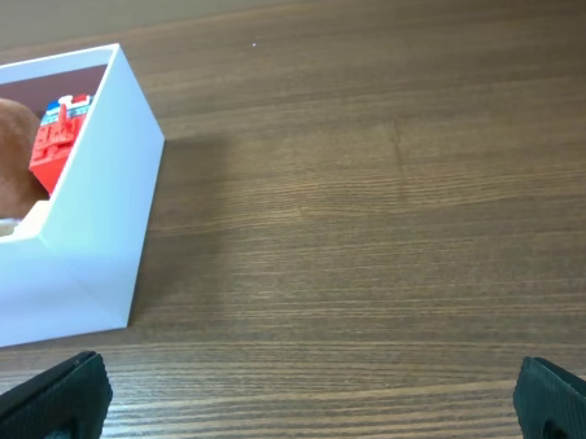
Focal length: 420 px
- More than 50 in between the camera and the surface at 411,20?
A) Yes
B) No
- B
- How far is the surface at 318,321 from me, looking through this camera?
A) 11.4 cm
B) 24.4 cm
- B
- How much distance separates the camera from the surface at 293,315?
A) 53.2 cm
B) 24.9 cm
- B
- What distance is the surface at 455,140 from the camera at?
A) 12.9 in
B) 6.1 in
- A
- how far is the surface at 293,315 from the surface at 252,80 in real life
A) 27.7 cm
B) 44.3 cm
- A
